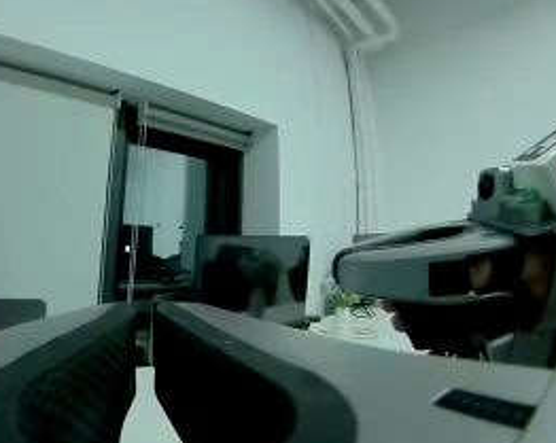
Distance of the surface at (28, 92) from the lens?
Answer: Around 0.821 m.
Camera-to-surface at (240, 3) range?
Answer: 1.626 m or so.
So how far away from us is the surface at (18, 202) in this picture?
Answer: That's 0.832 m.
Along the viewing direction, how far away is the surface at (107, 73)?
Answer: Around 0.977 m.
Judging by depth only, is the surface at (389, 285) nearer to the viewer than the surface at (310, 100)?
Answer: Yes
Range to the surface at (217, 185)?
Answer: Its depth is about 1.811 m.
